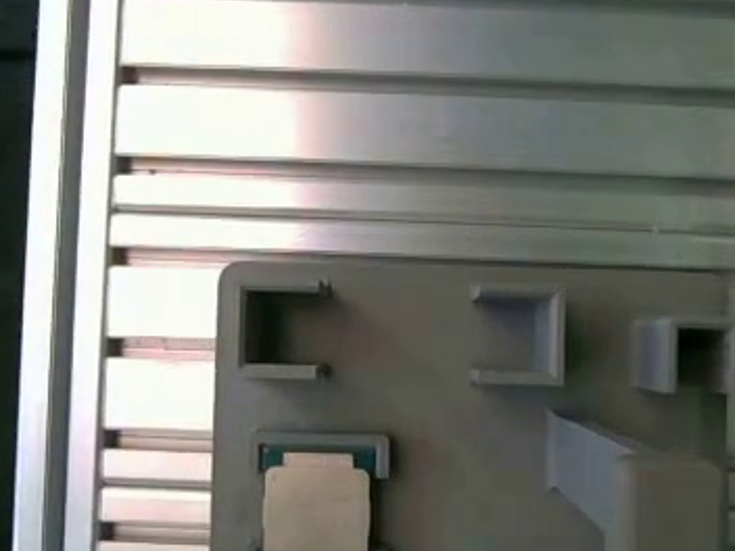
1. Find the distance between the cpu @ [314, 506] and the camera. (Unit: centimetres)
About 33.4 cm.
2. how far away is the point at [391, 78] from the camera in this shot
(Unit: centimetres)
About 36.9 cm.
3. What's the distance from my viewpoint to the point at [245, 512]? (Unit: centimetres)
About 34.9 cm.
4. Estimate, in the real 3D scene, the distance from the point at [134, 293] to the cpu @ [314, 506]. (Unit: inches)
About 4.8 in.
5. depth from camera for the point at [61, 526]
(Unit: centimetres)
About 36.3 cm.
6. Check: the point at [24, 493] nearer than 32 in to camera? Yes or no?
Yes.
